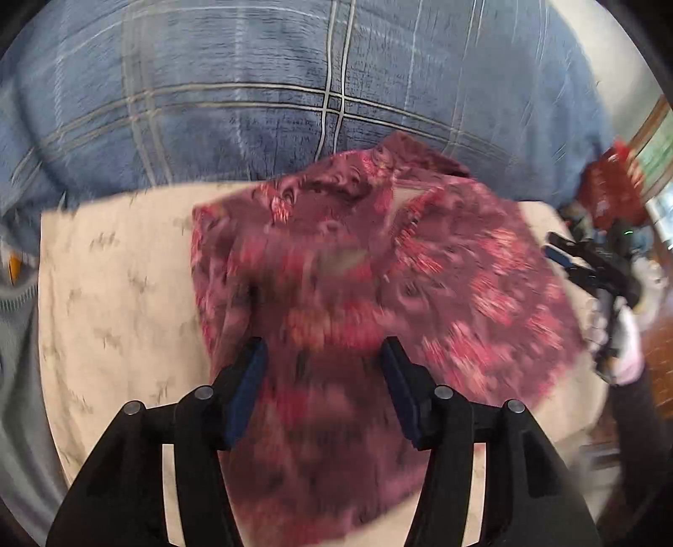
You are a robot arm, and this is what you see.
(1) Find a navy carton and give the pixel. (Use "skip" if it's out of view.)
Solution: skip
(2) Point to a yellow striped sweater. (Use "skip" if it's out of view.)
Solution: skip
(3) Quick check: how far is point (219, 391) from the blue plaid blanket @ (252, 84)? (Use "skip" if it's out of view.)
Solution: 22.6cm or so.
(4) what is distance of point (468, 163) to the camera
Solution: Roughly 31.5cm.
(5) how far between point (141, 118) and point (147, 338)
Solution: My estimate is 18.1cm.
